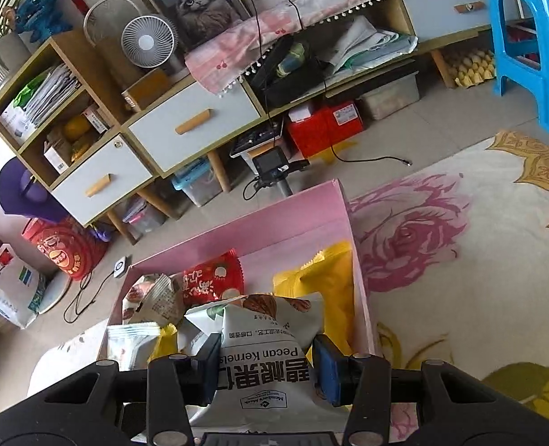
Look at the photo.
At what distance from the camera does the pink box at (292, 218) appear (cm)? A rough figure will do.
Depth: 31 centimeters.
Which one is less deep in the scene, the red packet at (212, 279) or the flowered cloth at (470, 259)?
The flowered cloth is in front.
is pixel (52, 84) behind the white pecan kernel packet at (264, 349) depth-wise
Yes.
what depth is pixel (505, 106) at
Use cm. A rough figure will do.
About 81 centimeters.
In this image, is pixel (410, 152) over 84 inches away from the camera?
No.
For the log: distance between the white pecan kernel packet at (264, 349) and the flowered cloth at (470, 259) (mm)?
I get 184 millimeters.
